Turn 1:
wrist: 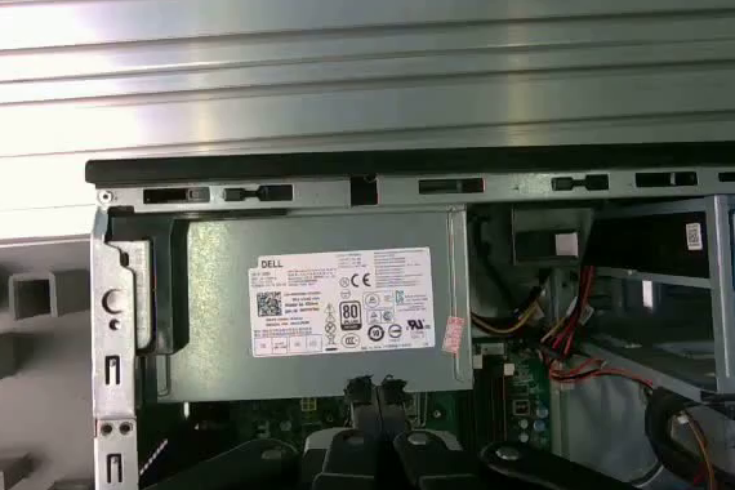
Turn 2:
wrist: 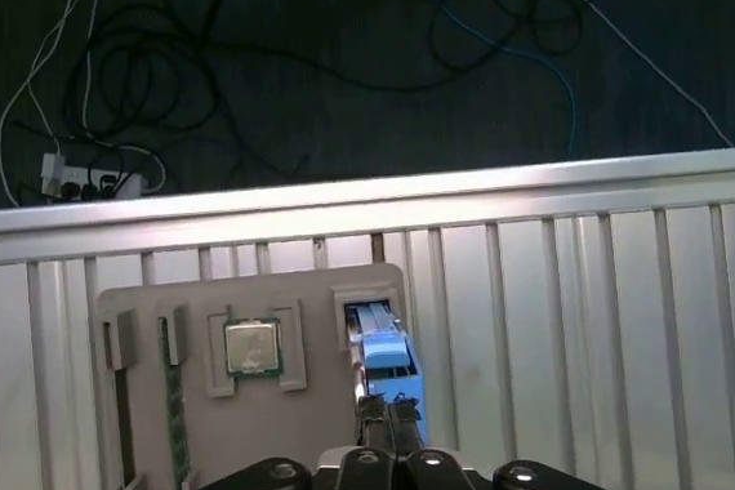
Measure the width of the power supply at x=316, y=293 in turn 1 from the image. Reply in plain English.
The power supply at x=316, y=293 in turn 1 has a width of 76 mm.
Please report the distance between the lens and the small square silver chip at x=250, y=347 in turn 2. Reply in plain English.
The small square silver chip at x=250, y=347 in turn 2 sits 328 mm from the camera.
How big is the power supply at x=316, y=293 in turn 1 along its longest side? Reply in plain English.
Based on the photo, the length of the power supply at x=316, y=293 in turn 1 is estimated at 118 mm.
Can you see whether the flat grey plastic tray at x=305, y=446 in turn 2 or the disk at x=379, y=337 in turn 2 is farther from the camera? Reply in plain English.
Of the flat grey plastic tray at x=305, y=446 in turn 2 and the disk at x=379, y=337 in turn 2, the one sitting further away is the flat grey plastic tray.
